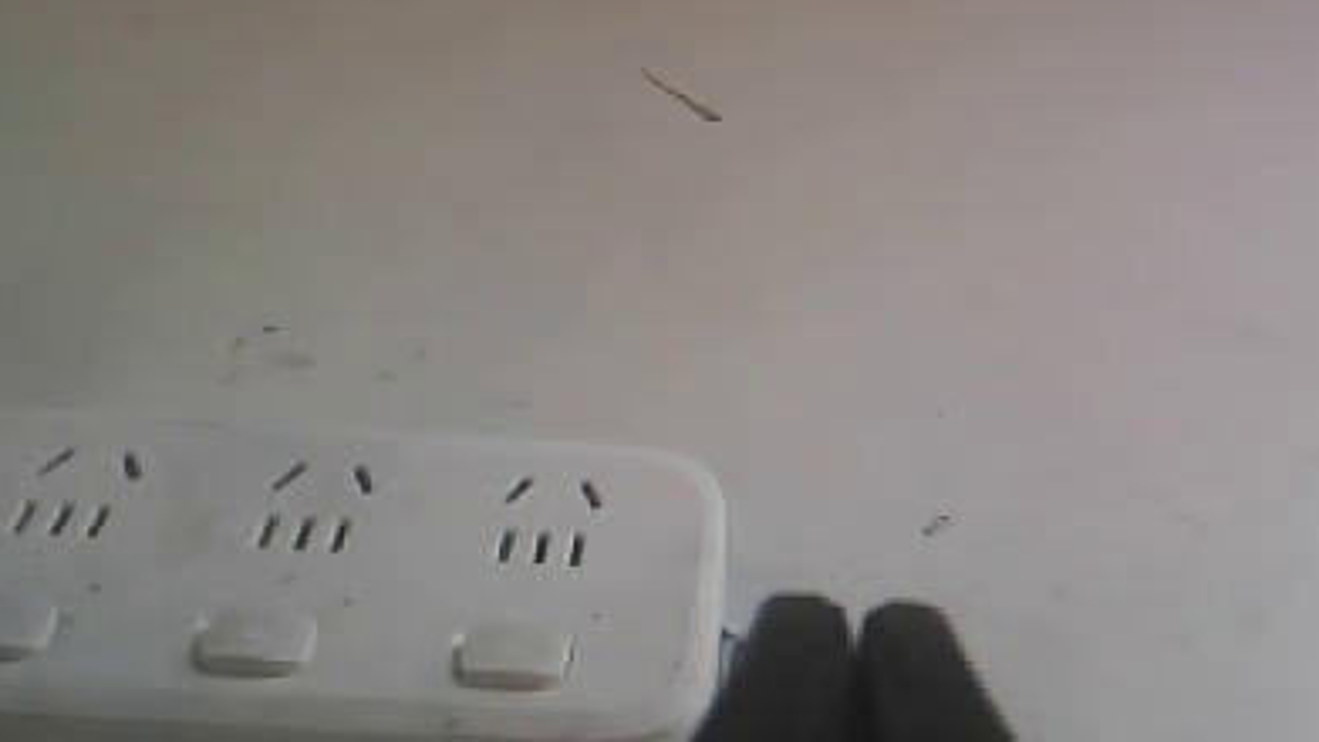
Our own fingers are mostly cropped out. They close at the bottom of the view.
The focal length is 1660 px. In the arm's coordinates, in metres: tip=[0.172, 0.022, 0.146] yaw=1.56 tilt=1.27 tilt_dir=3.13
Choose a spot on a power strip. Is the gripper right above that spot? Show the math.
Power strip: at (59, 605)
Going straight down, the gripper lands: below the image
Gap right in the image ≈ -0.125 m
Gap up in the image ≈ 0.106 m
Image right, in the arm's axes = (cos(yaw), sin(yaw)) = (cos(1.56), sin(1.56)) = (0.011, 1.000)
Image up, in the arm's axes = (-sin(yaw), cos(yaw)) = (-1.000, 0.011)
Move = gap right × image right + gap up × image up = -0.125 × (0.011, 1.000) + 0.106 × (-1.000, 0.011) = (-0.107, -0.124) m
Goal = tip + move = (0.172, 0.022) + (-0.107, -0.124) = (0.065, -0.102) m
Distance to move = √((-0.107)² + (-0.124)²) = 0.164 m
Lined up (within 0.02 m)? 0.164 ≥ 0.02, so no
